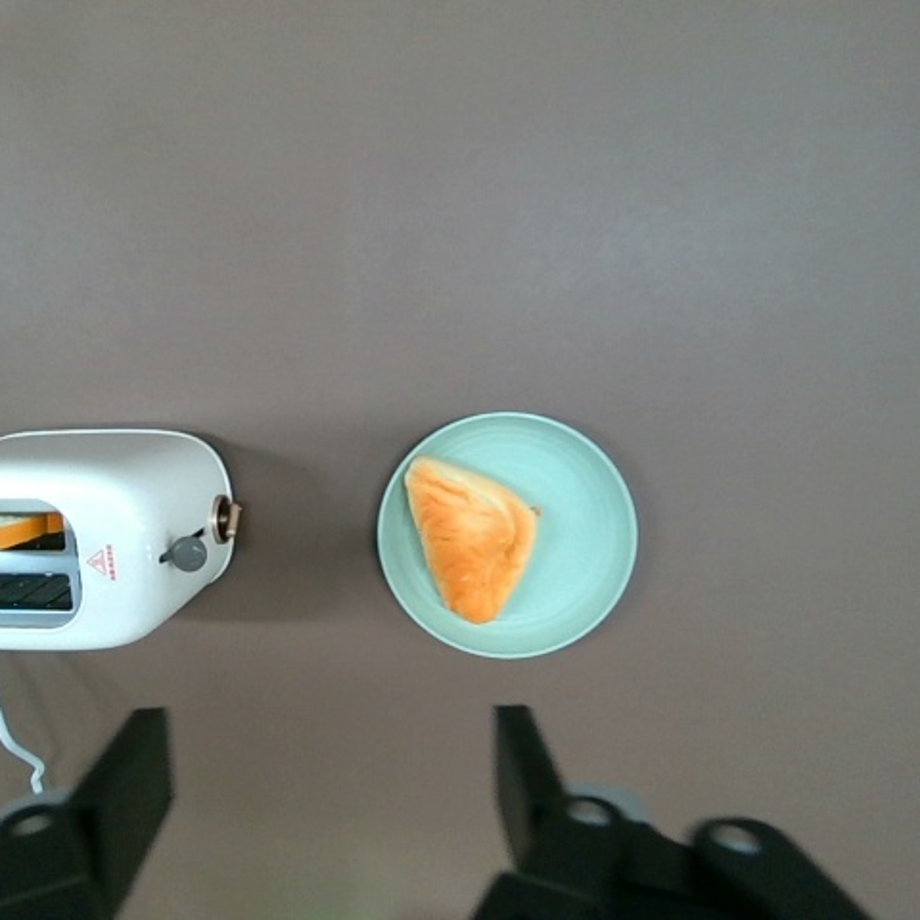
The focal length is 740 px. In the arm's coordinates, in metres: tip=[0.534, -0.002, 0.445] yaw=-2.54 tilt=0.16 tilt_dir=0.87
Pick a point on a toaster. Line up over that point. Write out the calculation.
Toaster: pixel (142, 508)
Where the gripper would land: (457, 435)
Offset right in the picture ≈ -0.191 m
Offset up in the picture ≈ -0.028 m
Picture right, in the arm's axes = (cos(yaw), sin(yaw)) = (cos(-2.54), sin(-2.54)) = (-0.824, -0.566)
Picture up, in the arm's axes = (-sin(yaw), cos(yaw)) = (0.566, -0.824)
Move = offset right * picture right + offset up * picture up = -0.191 * (-0.824, -0.566) + (-0.028) * (0.566, -0.824) = (0.142, 0.131) m
New position = tip + move = (0.534, -0.002) + (0.142, 0.131) = (0.676, 0.129) m
Distance to move = sqrt(0.142^2 + 0.131^2) = 0.193 m
Lined up before moving (within 0.02 m)? 0.193 >= 0.02, so no
